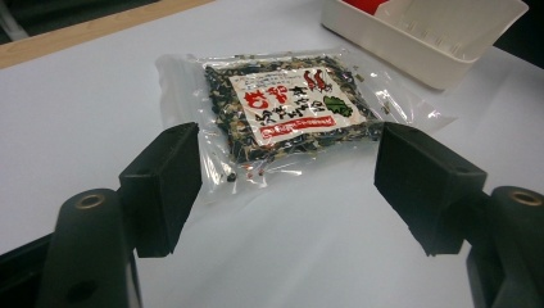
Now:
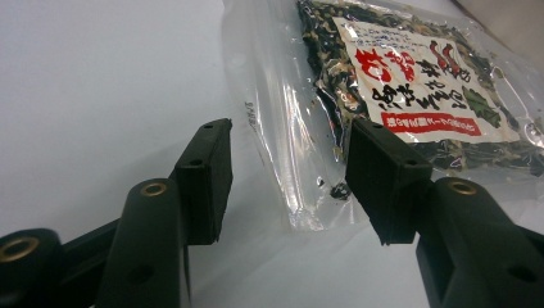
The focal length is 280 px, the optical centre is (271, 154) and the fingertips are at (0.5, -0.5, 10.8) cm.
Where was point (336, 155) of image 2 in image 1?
[229, 158]
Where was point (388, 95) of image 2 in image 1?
[266, 116]
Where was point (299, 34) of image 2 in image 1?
[206, 94]
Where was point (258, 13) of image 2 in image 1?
[180, 89]
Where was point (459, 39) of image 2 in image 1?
[330, 63]
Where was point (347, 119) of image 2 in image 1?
[238, 137]
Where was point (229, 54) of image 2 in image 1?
[165, 117]
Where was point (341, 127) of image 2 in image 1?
[233, 143]
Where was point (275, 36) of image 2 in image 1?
[190, 100]
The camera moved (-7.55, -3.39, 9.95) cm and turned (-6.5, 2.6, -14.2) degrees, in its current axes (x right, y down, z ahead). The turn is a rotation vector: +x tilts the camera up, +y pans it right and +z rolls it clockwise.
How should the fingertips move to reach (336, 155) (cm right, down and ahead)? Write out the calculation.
Same point in image 1: (229, 158)
Lens distortion: small
With the camera's turn undone = (229, 158) rotated by (6.5, -2.6, 14.2) degrees = (220, 114)
Parallax in x = 220 - 336 = -116 px
Pixels from centre = 220 - 271 = -51 px
Depth = (focal length * move right - pixels from centre * move ahead) / parallax = (280 * (-7.55) - (-51) * 9.95) / (-116) = (-2114 - (-507.45)) / (-116) = -1606.55 / (-116) = 13.8 cm
Right of the camera = (x - centre x) * depth / focal length = (336 - 271) * 13.8 / 280 = 3.2 cm
Down from the camera = (y - centre y) * depth / focal length = (155 - 154) * 13.8 / 280 = 0.0 cm
Offset = (right, down, depth) - fingertips = (3.2, 0.0, 13.8) - (0.5, -0.5, 10.8) = (2.7, 0.5, 3.0) cm
Between the fingers? no
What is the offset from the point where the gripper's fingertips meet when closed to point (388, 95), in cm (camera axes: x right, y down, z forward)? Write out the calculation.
Same point in image 1: (266, 116)
Lens distortion: small
With the camera's turn undone = (266, 116) rotated by (6.5, -2.6, 14.2) degrees = (267, 82)
Parallax in x = 267 - 388 = -121 px
Pixels from centre = 267 - 271 = -4 px
Depth = (focal length * move right - pixels from centre * move ahead) / parallax = (280 * (-7.55) - (-4) * 9.95) / (-121) = (-2114 - (-39.8)) / (-121) = -2074.2 / (-121) = 17.1 cm
Right of the camera = (x - centre x) * depth / focal length = (388 - 271) * 17.1 / 280 = 7.1 cm
Down from the camera = (y - centre y) * depth / focal length = (95 - 154) * 17.1 / 280 = -3.6 cm
Offset = (right, down, depth) - fingertips = (7.1, -3.6, 17.1) - (0.5, -0.5, 10.8) = (6.6, -3.1, 6.3) cm
Between the fingers? no
